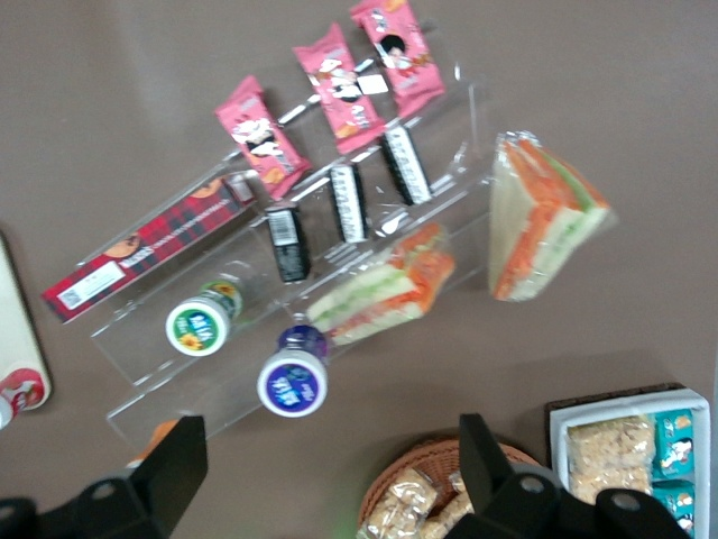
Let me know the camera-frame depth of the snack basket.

58.1 cm

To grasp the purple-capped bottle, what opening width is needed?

5.3 cm

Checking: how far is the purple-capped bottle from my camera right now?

35.3 cm

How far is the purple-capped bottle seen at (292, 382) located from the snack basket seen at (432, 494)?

34.6 cm

